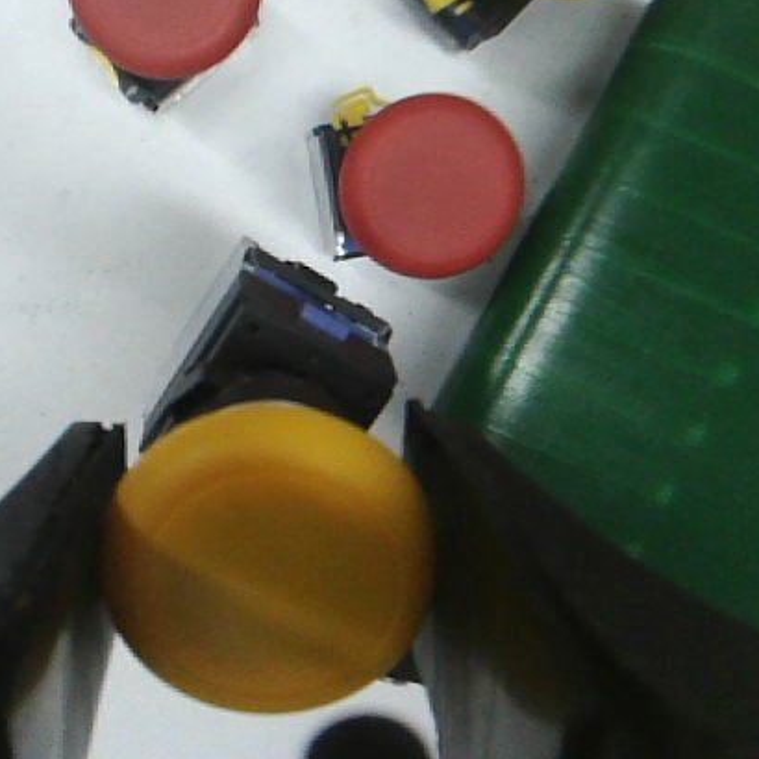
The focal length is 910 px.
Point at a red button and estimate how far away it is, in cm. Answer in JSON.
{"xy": [434, 165], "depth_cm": 18.4}
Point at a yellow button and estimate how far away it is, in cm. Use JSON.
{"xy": [269, 532], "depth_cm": 10.3}
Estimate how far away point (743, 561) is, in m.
0.21
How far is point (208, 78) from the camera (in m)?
0.25
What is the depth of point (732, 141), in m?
0.19
